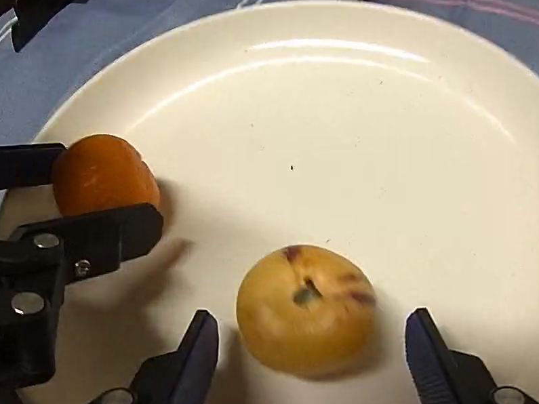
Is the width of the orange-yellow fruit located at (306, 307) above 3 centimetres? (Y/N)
Y
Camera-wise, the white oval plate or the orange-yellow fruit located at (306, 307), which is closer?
the orange-yellow fruit
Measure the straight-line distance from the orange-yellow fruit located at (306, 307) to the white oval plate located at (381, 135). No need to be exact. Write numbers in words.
eleven centimetres
